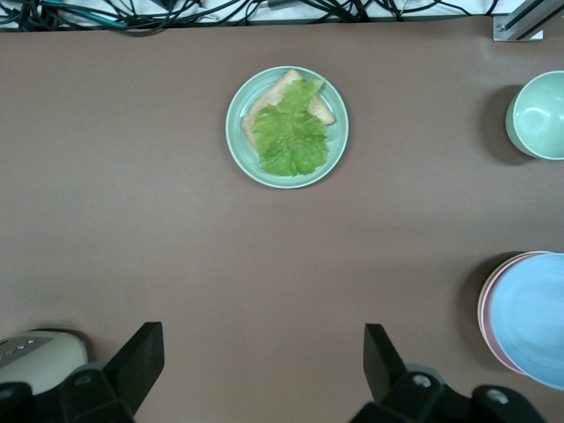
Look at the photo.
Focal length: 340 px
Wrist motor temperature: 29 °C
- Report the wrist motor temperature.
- 29 °C
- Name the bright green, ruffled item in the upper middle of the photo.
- It is a piece of leafy lettuce.
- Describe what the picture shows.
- A brownish tabletop is seen from above with lettuce on bread on a green plate, a green bowl, a stack of plates, part of a white appliance, and two black gripper parts at the bottom edge.
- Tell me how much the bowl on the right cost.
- Can't tell from the photo.
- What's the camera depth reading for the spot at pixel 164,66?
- 23 in
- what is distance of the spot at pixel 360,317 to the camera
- 23 in
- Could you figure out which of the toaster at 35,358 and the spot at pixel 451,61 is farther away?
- the spot at pixel 451,61
